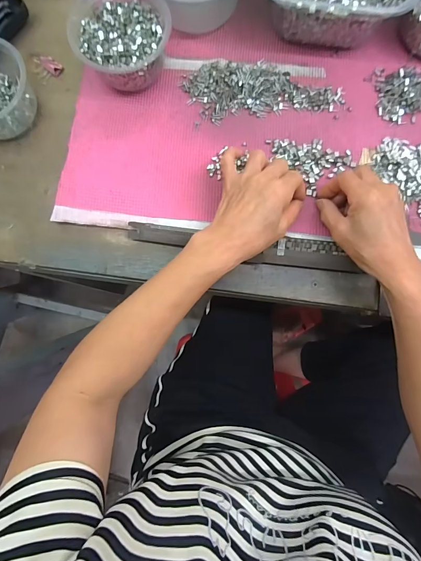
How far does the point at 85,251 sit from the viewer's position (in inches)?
15.24

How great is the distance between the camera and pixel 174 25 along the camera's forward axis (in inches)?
15.63

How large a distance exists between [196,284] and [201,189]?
139 millimetres

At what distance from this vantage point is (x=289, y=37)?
386mm

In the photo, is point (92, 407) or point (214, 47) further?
point (214, 47)

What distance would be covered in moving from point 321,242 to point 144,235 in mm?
207

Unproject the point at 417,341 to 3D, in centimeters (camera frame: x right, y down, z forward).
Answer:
(19.5, 5.7, 29.6)

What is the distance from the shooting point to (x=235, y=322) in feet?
2.011

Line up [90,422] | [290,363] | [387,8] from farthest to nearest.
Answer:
[290,363] → [387,8] → [90,422]

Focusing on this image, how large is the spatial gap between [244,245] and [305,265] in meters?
0.102

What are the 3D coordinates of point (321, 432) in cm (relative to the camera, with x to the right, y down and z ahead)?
(19.0, 26.1, 54.5)

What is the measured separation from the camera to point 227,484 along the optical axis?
276 mm

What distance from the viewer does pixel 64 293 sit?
1.002 m

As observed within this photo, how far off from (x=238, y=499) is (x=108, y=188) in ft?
1.155

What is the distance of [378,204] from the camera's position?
0.971ft

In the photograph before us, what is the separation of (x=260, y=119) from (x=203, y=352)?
40.3cm

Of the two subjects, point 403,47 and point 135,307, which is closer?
point 135,307

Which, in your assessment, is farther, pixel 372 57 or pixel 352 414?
pixel 352 414

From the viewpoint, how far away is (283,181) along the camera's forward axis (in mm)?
305

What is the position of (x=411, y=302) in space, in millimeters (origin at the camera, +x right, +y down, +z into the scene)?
(187, 20, 291)

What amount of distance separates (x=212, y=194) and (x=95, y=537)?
330 mm

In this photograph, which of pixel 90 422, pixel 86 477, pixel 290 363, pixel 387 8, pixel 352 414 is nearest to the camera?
pixel 86 477

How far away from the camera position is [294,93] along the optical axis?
0.389 m
